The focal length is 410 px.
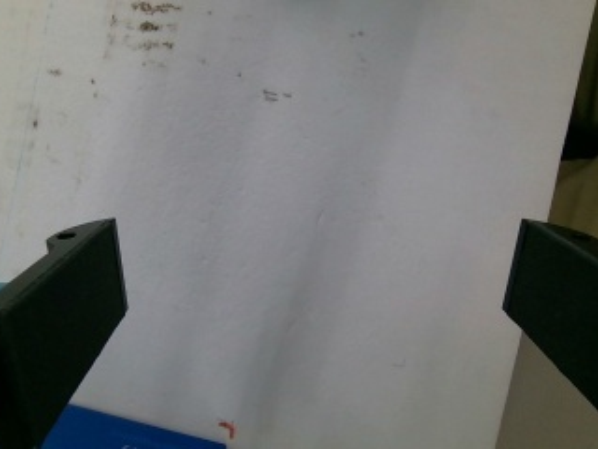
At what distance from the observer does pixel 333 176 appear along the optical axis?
0.741 feet

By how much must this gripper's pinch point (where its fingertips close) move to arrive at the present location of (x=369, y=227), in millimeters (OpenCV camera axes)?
(34, -6, 112)

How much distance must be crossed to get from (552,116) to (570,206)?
0.521ft

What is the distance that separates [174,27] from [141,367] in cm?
19.4

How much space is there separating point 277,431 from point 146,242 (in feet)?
0.42

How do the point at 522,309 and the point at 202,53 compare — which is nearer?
the point at 522,309

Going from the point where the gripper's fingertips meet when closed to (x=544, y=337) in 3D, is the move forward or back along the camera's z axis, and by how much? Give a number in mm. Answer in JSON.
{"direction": "back", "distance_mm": 24}

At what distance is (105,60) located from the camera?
22.6cm

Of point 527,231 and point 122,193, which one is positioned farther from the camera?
point 122,193

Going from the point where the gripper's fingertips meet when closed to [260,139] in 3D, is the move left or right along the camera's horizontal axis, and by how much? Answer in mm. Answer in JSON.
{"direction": "left", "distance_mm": 25}

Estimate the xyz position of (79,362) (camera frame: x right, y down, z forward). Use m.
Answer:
(-0.043, 0.027, 0.077)

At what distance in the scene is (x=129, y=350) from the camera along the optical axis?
0.737 feet

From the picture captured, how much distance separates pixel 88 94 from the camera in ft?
0.74

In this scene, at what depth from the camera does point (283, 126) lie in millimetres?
226

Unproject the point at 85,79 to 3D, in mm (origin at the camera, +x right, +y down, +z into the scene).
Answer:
(-123, -83, 226)

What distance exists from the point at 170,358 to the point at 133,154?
117 mm

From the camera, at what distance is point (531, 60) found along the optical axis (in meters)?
0.23

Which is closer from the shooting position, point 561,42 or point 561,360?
point 561,360

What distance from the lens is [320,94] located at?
226 mm

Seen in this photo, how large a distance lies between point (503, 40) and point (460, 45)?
2.3 centimetres

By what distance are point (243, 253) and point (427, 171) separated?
111 mm

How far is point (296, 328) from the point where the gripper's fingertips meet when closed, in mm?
122

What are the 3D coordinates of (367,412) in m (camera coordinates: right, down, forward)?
(0.037, 0.103, 0.225)

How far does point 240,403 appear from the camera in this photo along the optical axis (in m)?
0.23

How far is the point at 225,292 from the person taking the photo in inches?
8.87
